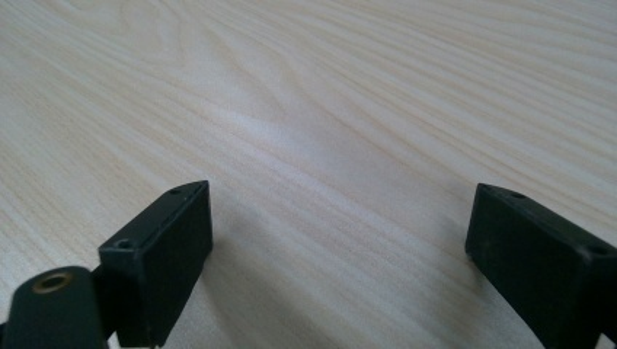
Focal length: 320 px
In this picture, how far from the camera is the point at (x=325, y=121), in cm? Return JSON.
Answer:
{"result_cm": 13}
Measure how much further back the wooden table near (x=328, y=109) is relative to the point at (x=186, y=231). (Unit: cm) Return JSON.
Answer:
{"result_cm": 6}
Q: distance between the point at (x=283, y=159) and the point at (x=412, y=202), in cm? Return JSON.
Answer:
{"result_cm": 5}
